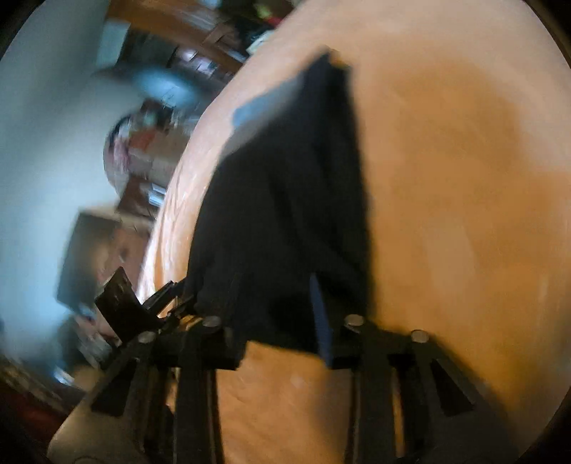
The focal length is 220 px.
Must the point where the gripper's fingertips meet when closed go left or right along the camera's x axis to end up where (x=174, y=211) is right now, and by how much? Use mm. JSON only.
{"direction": "left", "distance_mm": 324}

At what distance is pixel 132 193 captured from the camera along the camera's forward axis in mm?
1673

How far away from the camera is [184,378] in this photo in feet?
0.161

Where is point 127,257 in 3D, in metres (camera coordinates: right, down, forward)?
(-1.086, 0.200, 1.273)

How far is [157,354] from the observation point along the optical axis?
2.47 inches

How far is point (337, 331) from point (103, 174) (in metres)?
2.371

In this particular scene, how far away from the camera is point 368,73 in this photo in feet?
0.408

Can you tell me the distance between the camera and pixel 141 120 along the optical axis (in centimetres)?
167.3

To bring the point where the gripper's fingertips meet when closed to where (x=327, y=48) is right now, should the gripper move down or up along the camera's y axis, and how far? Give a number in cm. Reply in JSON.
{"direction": "up", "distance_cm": 26.0}

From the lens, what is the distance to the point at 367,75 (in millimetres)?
124

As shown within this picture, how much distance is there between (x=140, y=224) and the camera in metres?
1.642

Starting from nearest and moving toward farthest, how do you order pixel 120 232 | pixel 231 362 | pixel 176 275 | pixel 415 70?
pixel 231 362, pixel 415 70, pixel 176 275, pixel 120 232

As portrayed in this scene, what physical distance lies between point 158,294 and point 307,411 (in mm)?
308

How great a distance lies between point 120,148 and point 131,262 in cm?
106.5

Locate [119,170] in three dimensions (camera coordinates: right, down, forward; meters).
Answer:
(-1.510, -0.559, 1.578)

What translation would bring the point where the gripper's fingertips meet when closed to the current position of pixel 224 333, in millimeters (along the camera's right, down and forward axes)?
(-22, 3, -54)

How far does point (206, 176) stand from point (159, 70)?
9.557ft

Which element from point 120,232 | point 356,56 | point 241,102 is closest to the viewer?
point 356,56

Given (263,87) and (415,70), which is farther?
(263,87)

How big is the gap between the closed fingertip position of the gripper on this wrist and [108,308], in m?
0.247

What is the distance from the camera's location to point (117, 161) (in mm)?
1521

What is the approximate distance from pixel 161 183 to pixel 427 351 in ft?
6.998

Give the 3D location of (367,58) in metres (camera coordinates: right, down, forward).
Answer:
(0.072, -0.142, 0.129)

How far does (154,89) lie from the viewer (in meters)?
1.799

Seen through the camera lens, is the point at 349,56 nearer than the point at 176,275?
Yes

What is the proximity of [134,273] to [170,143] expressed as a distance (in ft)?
3.883
